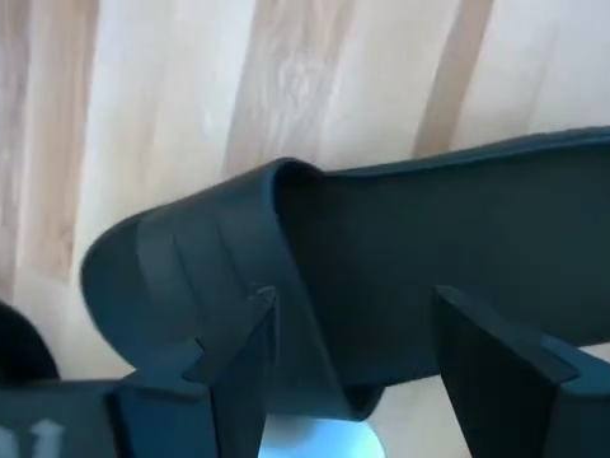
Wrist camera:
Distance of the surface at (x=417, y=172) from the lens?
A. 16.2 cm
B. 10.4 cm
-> A
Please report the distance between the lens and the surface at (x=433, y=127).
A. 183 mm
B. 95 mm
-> A
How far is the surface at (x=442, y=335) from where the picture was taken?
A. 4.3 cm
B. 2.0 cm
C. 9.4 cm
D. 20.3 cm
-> C
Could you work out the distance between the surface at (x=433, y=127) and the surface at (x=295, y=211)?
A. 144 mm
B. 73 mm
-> B
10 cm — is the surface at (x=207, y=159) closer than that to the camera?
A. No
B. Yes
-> A
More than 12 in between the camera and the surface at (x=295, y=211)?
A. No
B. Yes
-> A
